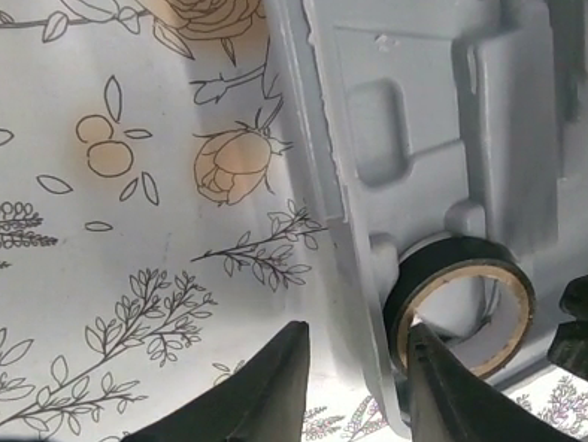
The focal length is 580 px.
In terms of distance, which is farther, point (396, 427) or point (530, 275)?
point (530, 275)

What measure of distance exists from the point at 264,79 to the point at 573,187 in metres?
0.102

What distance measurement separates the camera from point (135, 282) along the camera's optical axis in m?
0.136

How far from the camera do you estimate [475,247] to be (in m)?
0.142

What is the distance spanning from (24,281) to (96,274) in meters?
0.014

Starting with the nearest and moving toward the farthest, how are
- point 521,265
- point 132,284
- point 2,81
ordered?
point 2,81 < point 132,284 < point 521,265

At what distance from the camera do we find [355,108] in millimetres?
133

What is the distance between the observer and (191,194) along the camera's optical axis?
135mm

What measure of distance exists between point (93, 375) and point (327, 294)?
0.060 m

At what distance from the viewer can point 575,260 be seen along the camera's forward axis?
7.17 inches

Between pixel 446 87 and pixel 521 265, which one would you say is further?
pixel 521 265

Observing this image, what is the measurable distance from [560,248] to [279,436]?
12.3 centimetres

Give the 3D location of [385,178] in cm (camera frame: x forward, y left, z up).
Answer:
(14.0, -2.2, 1.0)

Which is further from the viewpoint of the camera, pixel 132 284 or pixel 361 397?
pixel 361 397

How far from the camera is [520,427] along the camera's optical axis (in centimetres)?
7.6

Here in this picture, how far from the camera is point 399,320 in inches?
5.52

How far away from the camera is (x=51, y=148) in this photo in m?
0.122

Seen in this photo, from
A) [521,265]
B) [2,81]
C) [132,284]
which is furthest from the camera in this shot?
[521,265]

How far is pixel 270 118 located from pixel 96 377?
0.072 m

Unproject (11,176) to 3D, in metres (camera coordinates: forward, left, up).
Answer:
(0.121, 0.054, 0.008)

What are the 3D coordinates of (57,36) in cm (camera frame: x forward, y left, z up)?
(11.7, 4.4, 3.4)

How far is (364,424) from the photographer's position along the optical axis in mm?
175
